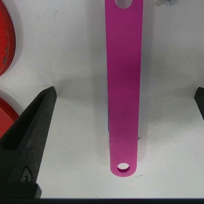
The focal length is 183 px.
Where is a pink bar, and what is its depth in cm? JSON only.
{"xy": [123, 85], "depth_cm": 11.1}
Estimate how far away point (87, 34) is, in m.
0.111
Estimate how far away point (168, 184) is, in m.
0.158
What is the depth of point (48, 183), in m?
0.162
